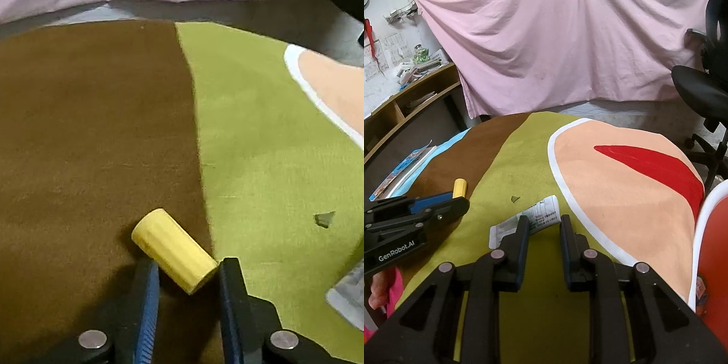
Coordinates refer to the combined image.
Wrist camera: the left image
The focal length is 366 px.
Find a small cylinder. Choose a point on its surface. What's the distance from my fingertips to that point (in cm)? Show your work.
Where the fingertips would meet: pixel (183, 271), depth: about 13.1 cm
Small cylinder: pixel (174, 258), depth: about 11.4 cm
Forward = object depth - fingertip depth = 11.4 - 13.1 = -1.7 cm
Right of the fingertips: about -0.3 cm
Down from the fingertips: about -0.9 cm
Straight-line distance = sqrt(forward^2 + right^2 + down^2) = sqrt((-1.7)^2 + (-0.3)^2 + (-0.9)^2) = 1.9 cm
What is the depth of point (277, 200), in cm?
14.3
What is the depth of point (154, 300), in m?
0.100
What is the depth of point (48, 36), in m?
0.209
